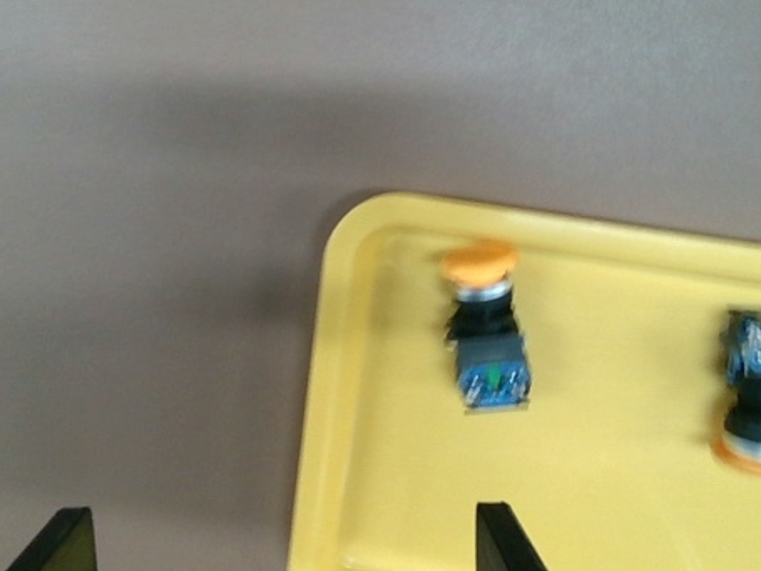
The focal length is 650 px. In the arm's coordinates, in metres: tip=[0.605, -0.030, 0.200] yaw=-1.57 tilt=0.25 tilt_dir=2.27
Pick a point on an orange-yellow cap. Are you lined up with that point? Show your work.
Orange-yellow cap: at (479, 267)
Spot straight below the gripper: (373, 293)
Offset right in the image ≈ 0.053 m
Offset up in the image ≈ 0.023 m
Image right, in the arm's axes = (cos(yaw), sin(yaw)) = (cos(-1.57), sin(-1.57)) = (0.001, -1.000)
Image up, in the arm's axes = (-sin(yaw), cos(yaw)) = (1.000, 0.001)
Move = offset right × image right + offset up × image up = 0.053 × (0.001, -1.000) + 0.023 × (1.000, 0.001) = (0.023, -0.053) m
New position = tip + move = (0.605, -0.030) + (0.023, -0.053) = (0.628, -0.083) m
Length of the move = √(0.023² + (-0.053)²) = 0.058 m
Lined up (within 0.02 m)? 0.058 ≥ 0.02, so no
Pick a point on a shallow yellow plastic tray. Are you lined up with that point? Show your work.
Shallow yellow plastic tray: at (619, 493)
Spot straight below the gripper: (373, 293)
Offset right in the image ≈ 0.138 m
Offset up in the image ≈ -0.112 m
Image right, in the arm's axes = (cos(yaw), sin(yaw)) = (cos(-1.57), sin(-1.57)) = (0.001, -1.000)
Image up, in the arm's axes = (-sin(yaw), cos(yaw)) = (1.000, 0.001)
Move = offset right × image right + offset up × image up = 0.138 × (0.001, -1.000) + (-0.112) × (1.000, 0.001) = (-0.112, -0.138) m
New position = tip + move = (0.605, -0.030) + (-0.112, -0.138) = (0.493, -0.168) m
Length of the move = √((-0.112)² + (-0.138)²) = 0.178 m
Lined up (within 0.02 m)? 0.178 ≥ 0.02, so no
